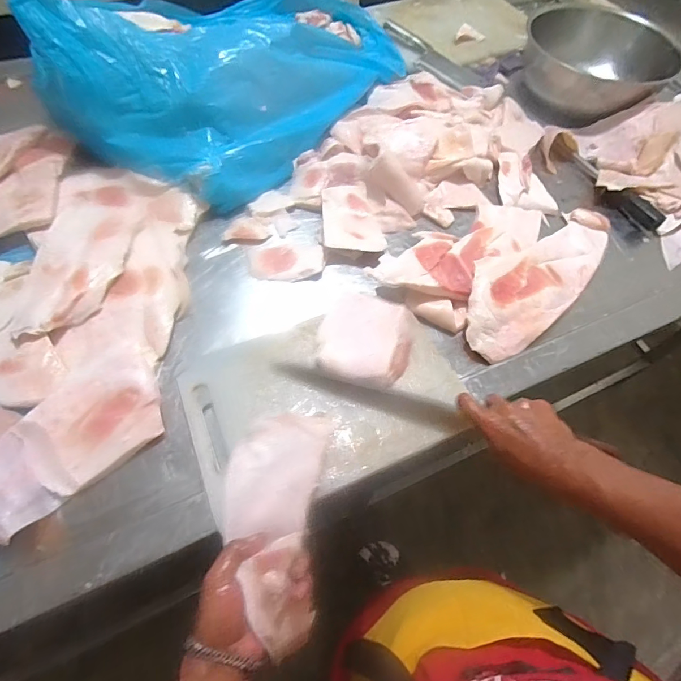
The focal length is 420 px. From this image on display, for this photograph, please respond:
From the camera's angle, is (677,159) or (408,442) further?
(677,159)

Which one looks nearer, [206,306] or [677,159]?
[206,306]

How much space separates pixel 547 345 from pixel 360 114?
21.65 inches

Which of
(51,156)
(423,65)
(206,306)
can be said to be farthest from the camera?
(423,65)

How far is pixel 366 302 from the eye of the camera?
1.994 feet

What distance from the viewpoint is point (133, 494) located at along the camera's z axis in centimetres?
48.4

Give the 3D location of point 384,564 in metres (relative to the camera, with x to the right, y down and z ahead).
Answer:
(0.117, 0.600, 1.121)

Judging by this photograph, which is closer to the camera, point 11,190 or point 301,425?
point 301,425

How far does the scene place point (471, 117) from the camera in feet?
2.78

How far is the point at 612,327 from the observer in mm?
638

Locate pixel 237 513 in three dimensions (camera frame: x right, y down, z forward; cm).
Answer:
(-10.7, 18.1, 43.8)

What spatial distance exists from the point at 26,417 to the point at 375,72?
839 millimetres

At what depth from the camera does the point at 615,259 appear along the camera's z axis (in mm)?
723

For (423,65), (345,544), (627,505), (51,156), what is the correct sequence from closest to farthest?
(627,505) < (51,156) < (423,65) < (345,544)

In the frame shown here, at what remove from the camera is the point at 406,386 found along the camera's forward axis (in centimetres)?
55.6

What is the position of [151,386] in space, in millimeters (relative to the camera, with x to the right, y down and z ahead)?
(-234, 56, 519)

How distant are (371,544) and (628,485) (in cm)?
90.7

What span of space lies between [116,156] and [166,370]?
0.40m

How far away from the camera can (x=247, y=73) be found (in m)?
0.68

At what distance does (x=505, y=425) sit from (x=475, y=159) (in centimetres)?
51.9

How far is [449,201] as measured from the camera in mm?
758

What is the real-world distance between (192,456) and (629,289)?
71.5 centimetres

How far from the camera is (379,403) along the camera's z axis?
0.54 meters
